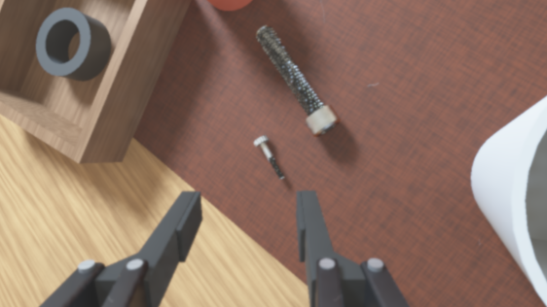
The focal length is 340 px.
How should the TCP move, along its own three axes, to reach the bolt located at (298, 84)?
2.5 centimetres to the right; 5.1 centimetres up; 5.1 centimetres forward
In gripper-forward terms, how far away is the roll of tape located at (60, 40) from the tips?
about 11.8 centimetres
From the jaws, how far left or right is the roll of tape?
15.0 centimetres to the left
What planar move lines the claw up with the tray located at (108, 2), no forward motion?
11.4 centimetres to the left; 10.1 centimetres up
